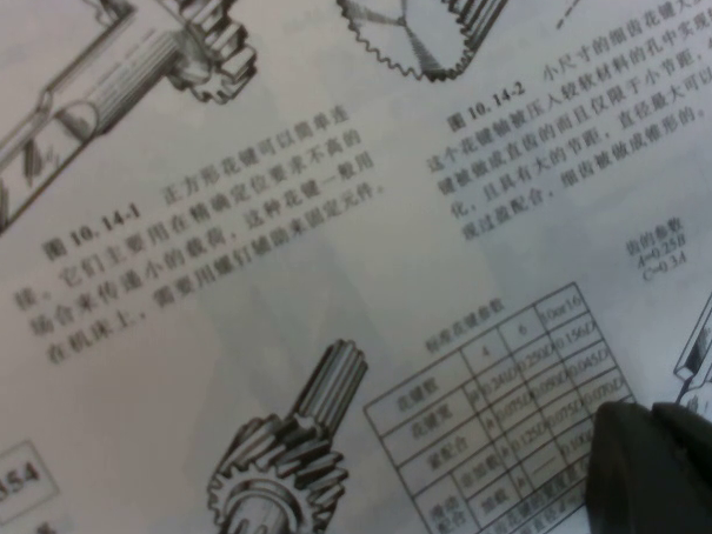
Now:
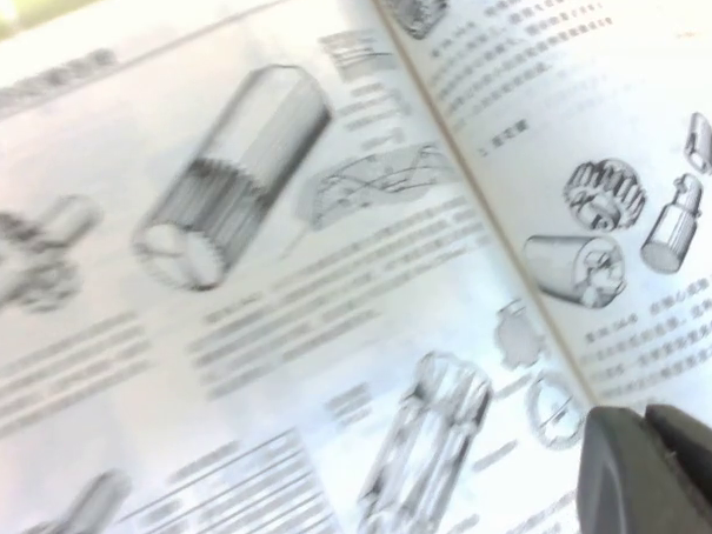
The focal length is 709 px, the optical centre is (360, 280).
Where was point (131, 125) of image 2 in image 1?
out of view
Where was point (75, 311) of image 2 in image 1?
[262, 105]
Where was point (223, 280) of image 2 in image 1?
[468, 63]
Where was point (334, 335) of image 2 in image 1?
[635, 147]
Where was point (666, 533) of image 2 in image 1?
on the gripper
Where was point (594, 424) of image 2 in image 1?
on the gripper
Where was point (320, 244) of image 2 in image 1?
[612, 5]
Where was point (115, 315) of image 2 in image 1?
[321, 113]
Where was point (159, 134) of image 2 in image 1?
out of view
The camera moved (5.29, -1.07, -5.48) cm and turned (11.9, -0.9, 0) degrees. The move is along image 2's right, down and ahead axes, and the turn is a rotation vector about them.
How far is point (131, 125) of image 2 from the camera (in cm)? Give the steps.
Same point in image 1: out of view, so can't triangulate
Estimated depth ≈ 18.0 cm
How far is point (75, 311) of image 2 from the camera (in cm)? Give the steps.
Same point in image 1: (262, 105)
Lens distortion: small
Corrected for the turn = (262, 105) rotated by (-11.9, 0.9, 0) degrees = (276, 256)
Parallax in x = 276 - 75 = 201 px
Pixels from centre = 276 - 360 = -84 px
Depth = (focal length × move right - pixels from centre × move ahead) / parallax = (709 × 5.29 - (-84) × (-5.48)) / 201 = (3750.61 - 460.32) / 201 = 3290.29 / 201 = 16.4 cm
